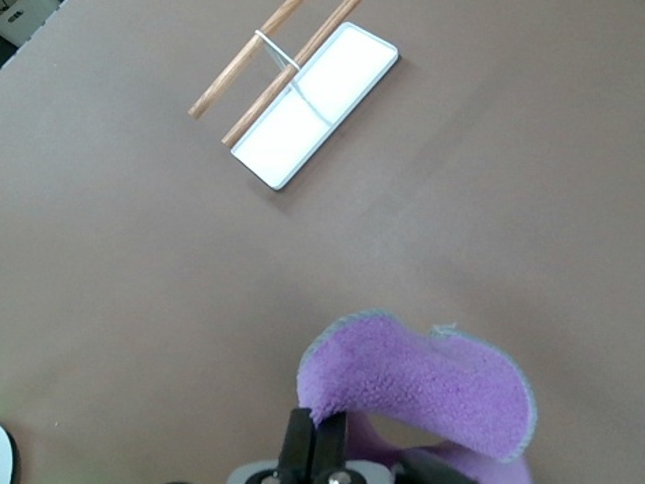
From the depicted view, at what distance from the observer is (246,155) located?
71.1 centimetres

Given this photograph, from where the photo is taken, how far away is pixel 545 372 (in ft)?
1.581

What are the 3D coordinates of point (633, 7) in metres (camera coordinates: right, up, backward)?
(0.355, 0.268, -0.579)

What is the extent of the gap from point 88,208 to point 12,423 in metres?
0.306

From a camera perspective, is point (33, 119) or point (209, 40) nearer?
point (209, 40)

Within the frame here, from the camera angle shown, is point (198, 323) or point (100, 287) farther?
point (100, 287)

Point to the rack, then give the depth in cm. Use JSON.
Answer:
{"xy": [323, 95], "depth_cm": 69.7}

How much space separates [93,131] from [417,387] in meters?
0.834

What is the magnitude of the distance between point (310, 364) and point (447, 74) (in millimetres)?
561

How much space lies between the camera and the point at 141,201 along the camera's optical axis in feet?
2.505

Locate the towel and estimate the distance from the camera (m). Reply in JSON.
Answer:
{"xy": [432, 390], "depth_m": 0.159}

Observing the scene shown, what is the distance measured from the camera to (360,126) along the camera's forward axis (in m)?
0.666

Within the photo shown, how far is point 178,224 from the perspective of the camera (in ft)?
2.367

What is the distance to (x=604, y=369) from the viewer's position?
463 mm

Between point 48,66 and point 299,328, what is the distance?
0.734 metres

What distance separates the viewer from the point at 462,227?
0.565m

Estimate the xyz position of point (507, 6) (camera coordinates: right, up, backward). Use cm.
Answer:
(23.2, 29.5, -64.5)

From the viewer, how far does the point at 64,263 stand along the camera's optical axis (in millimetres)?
779
